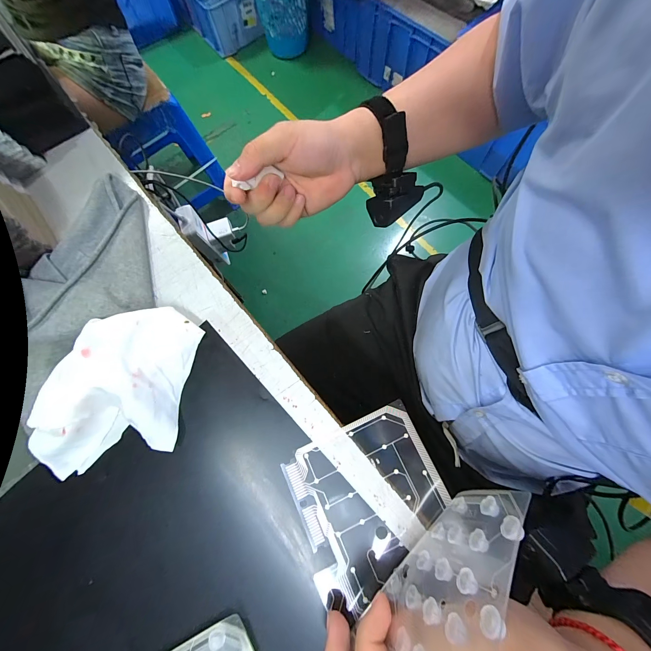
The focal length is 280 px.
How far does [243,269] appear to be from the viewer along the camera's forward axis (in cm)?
112.1

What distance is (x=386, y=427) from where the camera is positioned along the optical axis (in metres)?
0.219

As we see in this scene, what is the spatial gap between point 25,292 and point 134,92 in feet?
2.774

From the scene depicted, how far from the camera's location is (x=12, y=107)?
25.1 cm

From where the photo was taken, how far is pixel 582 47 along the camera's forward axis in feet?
0.500

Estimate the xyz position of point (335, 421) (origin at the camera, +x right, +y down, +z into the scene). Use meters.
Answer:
(0.008, 0.076, 0.220)

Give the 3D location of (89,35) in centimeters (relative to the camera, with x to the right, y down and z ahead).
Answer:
(-54.4, -66.8, 64.4)

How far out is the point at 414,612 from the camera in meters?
0.154

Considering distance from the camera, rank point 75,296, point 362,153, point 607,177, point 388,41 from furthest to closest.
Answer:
point 388,41
point 362,153
point 75,296
point 607,177

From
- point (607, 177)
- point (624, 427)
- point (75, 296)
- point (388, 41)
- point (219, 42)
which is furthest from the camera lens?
point (219, 42)

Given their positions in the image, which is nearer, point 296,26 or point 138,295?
point 138,295

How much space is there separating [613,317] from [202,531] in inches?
16.65

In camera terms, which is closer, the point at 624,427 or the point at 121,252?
the point at 624,427

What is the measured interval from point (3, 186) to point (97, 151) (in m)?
0.088

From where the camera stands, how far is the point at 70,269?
25.0cm

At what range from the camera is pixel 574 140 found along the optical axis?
0.562 ft

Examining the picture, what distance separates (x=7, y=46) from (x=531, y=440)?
58.7cm

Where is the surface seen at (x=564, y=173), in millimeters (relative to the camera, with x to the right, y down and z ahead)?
(150, -96, 175)

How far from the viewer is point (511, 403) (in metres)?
0.271

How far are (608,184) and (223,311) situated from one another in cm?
26.6

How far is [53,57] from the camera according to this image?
0.674 m

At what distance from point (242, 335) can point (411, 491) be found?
18.0 cm

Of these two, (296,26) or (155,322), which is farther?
(296,26)
